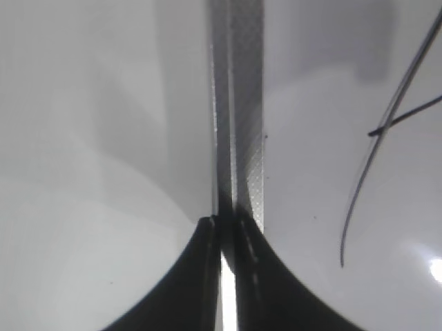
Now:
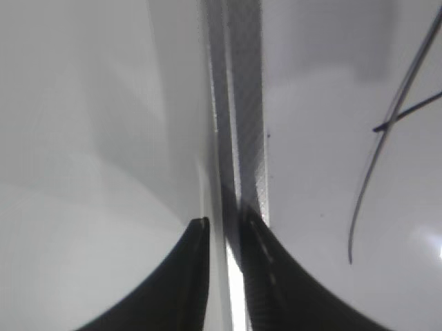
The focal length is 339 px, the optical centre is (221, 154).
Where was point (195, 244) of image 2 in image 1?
on the gripper
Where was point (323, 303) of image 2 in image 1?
on the gripper
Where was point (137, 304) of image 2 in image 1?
on the gripper
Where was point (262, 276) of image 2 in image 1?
on the gripper
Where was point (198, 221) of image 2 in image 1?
on the gripper
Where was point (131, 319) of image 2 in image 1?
on the gripper
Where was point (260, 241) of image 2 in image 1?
on the gripper
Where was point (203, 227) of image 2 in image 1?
on the gripper
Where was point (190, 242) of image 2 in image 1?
on the gripper
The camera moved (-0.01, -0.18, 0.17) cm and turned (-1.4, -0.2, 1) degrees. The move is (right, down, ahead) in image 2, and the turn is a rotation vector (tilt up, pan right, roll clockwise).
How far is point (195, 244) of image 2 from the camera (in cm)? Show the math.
In image 1: it moves with the camera, so can't triangulate
Estimated depth ≈ 9.6 cm
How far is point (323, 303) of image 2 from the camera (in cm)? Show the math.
In image 1: it moves with the camera, so can't triangulate
Estimated depth ≈ 7.0 cm
